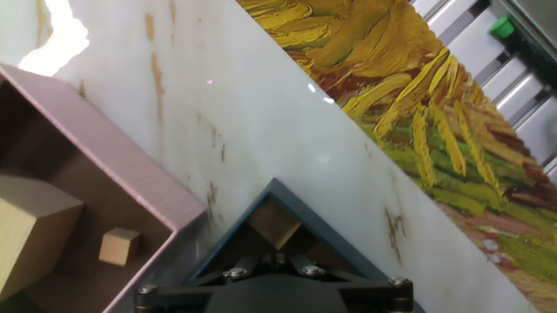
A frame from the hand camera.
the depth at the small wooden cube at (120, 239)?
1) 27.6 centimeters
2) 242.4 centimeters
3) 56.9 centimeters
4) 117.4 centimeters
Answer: 1
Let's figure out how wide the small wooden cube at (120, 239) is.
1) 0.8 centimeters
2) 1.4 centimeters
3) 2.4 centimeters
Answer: 3
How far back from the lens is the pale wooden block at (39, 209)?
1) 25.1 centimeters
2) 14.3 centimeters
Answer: 1
